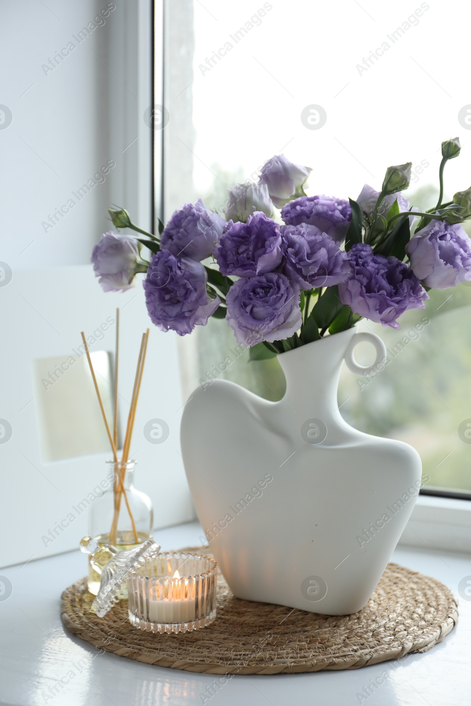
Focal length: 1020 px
**How far is it from the woven rattan placemat at pixel [280, 629] over to the white ceramic vase at pixel [298, 485]?**
13.3 centimetres

**How far away from the viewer does the white ceramic vase at pixel [298, 485] sit?**
95.9 centimetres

**Distance from camera: which is greater, the lit candle at pixel [172, 601] or the reed diffuser at pixel [121, 497]?**
the reed diffuser

**From the viewpoint of this shot, is the reed stick at pixel [108, 433] under 240 centimetres away? True or false?**
true

**Depth of the ribbed glass candle holder at pixel [173, 593] from the viewer?**
93.0 centimetres

**Need the closer of point [22, 453] and point [301, 209] to the camera.**
point [301, 209]

